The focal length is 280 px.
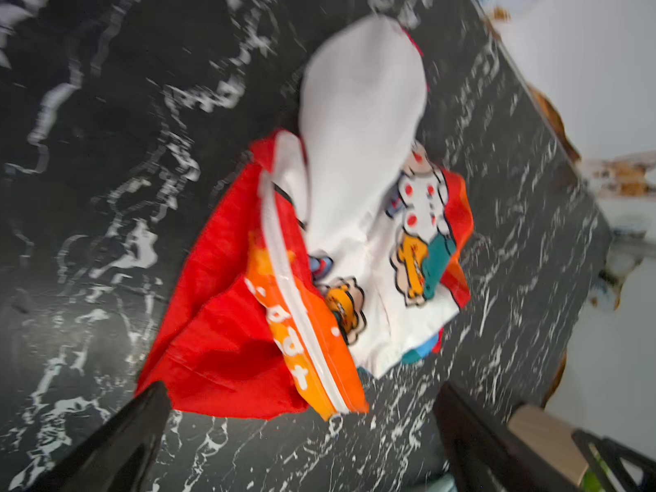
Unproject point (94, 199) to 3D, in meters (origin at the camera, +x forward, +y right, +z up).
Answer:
(0.200, -0.184, 0.034)

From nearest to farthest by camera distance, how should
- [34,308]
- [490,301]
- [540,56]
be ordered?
1. [34,308]
2. [540,56]
3. [490,301]

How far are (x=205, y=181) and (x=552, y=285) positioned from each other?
0.673 metres

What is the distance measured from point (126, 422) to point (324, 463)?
388 mm

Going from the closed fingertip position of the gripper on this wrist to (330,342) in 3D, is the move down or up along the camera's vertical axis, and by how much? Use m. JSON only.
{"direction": "down", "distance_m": 0.039}

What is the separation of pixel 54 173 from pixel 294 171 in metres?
0.178

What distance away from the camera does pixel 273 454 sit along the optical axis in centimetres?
33.5

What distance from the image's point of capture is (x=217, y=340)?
261 mm

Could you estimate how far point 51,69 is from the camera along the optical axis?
174 mm

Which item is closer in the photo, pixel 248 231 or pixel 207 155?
pixel 207 155

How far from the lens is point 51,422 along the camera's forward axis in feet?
0.702

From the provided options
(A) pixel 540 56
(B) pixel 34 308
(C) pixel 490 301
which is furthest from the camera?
(C) pixel 490 301

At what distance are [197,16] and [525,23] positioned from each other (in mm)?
419

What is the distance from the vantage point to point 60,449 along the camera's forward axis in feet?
0.724

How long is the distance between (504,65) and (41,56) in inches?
20.05

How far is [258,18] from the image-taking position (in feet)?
0.770

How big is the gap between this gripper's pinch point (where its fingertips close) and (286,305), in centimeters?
14.6

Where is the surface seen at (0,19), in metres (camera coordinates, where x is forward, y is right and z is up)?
(0.157, -0.214, 0.139)

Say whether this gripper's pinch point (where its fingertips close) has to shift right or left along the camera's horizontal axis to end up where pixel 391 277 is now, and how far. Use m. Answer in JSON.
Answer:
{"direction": "right", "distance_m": 0.071}

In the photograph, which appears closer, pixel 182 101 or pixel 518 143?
pixel 182 101

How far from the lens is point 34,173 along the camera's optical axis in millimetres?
180

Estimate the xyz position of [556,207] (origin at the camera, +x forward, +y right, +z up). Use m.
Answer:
(0.541, 0.414, 0.066)

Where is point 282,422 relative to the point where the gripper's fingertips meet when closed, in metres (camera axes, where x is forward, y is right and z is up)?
(0.237, -0.049, -0.151)

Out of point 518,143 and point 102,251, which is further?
point 518,143

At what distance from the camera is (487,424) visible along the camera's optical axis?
0.077 meters

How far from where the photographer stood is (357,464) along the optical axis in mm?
412

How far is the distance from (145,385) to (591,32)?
2.048 feet
